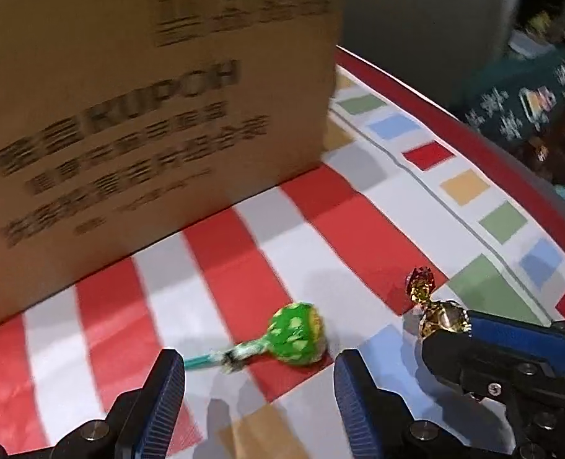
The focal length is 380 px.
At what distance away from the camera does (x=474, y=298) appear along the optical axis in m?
0.186

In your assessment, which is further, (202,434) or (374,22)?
(374,22)

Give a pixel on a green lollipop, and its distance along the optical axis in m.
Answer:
[295, 337], 0.149 m

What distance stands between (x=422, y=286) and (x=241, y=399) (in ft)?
0.300

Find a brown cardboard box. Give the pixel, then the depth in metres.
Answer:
[115,120], 0.132 metres

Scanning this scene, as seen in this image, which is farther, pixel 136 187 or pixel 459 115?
pixel 459 115

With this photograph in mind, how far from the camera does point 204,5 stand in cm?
11.9

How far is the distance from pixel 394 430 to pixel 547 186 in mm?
267

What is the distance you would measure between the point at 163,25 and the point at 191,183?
0.083m

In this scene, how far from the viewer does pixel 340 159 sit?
0.251m

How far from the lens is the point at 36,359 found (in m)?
0.151

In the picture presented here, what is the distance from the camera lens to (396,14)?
1.948 feet

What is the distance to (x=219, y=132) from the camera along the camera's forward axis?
6.71 inches

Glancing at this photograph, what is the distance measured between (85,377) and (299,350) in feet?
0.325

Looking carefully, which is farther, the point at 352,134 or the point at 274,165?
the point at 352,134

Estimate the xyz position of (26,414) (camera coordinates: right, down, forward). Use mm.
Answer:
(-119, 85, 133)

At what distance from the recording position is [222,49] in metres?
0.139

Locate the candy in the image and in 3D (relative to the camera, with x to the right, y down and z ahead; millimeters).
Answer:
(443, 315), at (65, 33, 141)

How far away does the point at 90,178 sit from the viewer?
14.3 centimetres

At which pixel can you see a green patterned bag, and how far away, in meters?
(536, 95), 0.426 meters

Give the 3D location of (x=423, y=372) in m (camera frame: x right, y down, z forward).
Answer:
(0.067, 0.065, 0.160)
